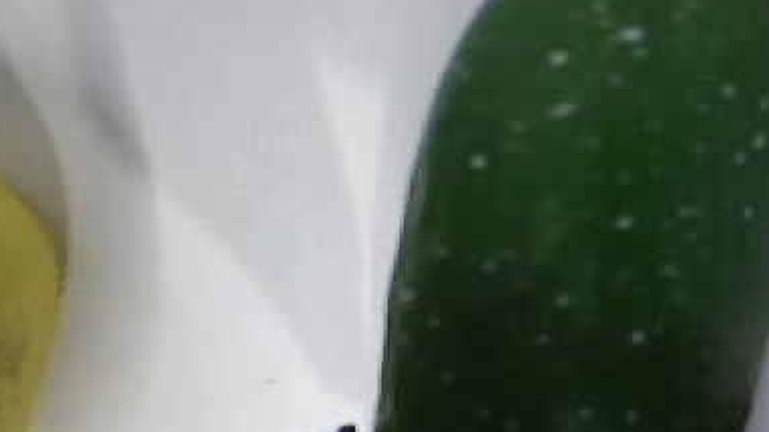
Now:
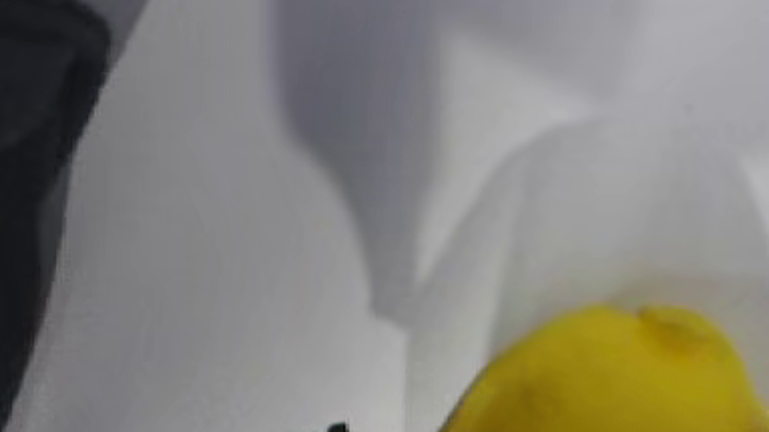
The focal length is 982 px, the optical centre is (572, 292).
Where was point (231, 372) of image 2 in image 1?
out of view
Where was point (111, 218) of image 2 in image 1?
out of view
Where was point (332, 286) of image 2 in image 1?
out of view
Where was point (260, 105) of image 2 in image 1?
out of view
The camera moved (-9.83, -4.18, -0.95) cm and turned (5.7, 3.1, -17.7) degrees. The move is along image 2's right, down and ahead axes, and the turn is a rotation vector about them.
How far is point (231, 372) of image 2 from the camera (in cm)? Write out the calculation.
Same point in image 1: out of view, so can't triangulate
Depth by eye ≈ 16.4 cm
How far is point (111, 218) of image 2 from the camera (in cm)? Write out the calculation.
Same point in image 1: out of view, so can't triangulate
Depth by eye ≈ 16.1 cm
